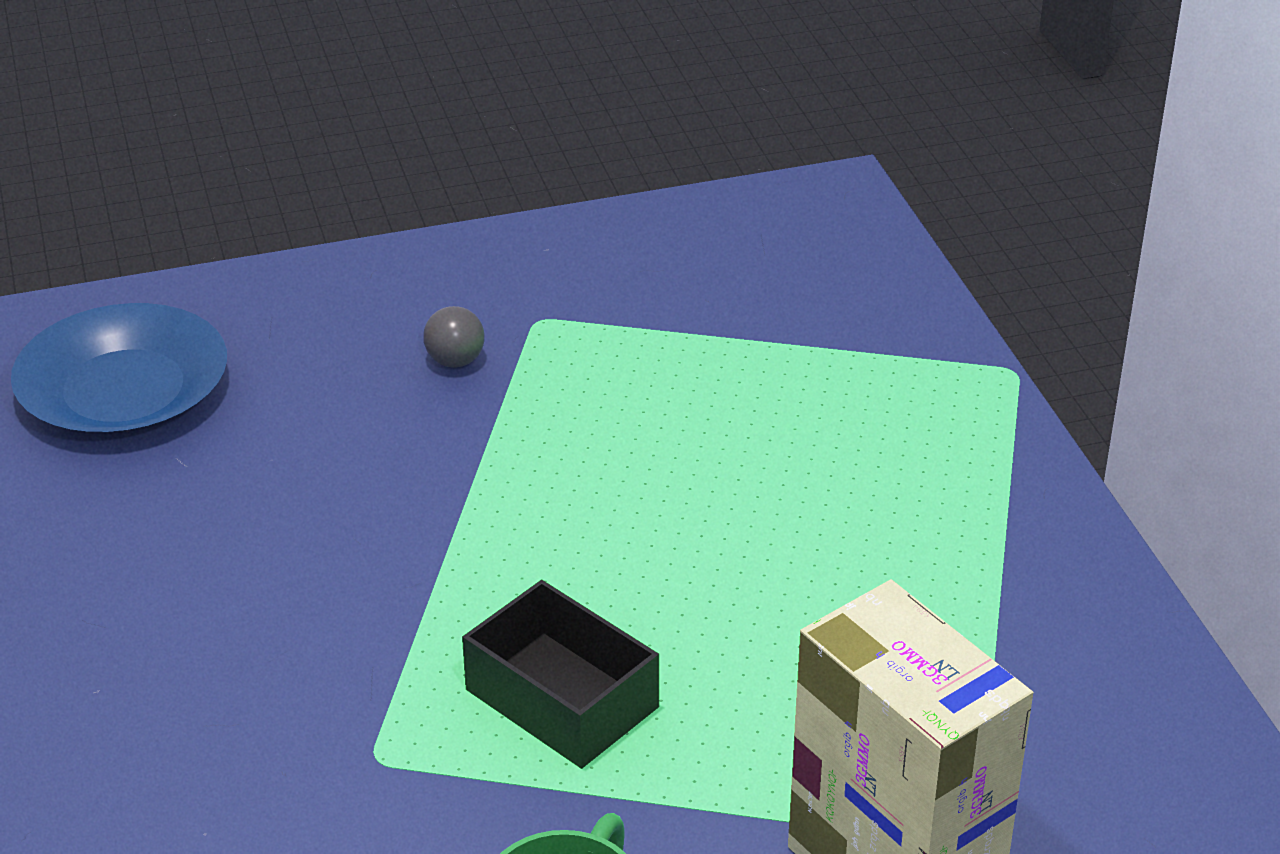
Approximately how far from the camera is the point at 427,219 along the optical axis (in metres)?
2.929

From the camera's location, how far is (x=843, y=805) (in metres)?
1.197

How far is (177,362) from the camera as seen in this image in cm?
160.8

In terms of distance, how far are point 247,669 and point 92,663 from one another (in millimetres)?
94

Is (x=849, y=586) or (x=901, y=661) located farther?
(x=849, y=586)

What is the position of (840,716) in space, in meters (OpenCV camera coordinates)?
(0.102, 0.147, 1.163)

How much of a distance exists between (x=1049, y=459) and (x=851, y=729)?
42.6cm

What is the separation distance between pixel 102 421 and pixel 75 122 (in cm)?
166.4

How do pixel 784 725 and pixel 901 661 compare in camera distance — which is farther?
pixel 784 725

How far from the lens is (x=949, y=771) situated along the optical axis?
1115 millimetres

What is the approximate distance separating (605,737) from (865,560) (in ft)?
0.755

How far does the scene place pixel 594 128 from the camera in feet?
10.176

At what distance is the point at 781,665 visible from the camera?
137.7 centimetres

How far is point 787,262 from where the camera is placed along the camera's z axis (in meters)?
1.710

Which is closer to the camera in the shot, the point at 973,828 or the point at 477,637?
the point at 973,828

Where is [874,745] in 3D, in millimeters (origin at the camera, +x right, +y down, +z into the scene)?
(117, 159, 1147)

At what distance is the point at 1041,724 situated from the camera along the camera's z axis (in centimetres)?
133.9
